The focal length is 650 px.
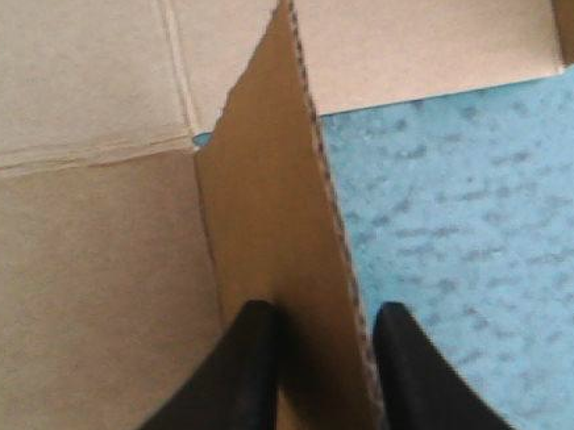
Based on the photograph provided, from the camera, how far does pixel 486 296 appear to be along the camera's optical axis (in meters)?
0.18

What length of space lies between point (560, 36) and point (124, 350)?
0.487ft

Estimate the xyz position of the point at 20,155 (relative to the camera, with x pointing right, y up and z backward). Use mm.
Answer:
(-67, 15, -169)

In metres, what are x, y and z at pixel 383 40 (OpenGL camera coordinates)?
(0.027, 0.049, -0.178)

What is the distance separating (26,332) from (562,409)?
0.490 ft

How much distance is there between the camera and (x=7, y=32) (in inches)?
6.56

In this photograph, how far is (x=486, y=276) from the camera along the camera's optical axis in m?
0.18

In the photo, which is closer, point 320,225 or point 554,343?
point 320,225

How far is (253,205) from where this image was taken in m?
0.13

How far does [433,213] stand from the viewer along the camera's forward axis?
0.18 meters

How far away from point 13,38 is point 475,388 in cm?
15.6

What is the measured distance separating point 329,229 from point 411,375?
24mm

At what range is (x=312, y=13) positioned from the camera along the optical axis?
0.17 m

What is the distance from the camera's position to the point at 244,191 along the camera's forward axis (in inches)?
5.17

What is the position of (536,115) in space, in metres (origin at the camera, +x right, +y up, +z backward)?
(0.071, 0.029, -0.183)

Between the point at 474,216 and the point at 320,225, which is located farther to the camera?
the point at 474,216

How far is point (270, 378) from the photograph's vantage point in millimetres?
103

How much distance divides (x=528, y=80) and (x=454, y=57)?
0.02m

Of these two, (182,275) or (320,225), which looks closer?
(320,225)

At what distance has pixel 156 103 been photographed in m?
0.17

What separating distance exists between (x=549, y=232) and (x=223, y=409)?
0.13 metres
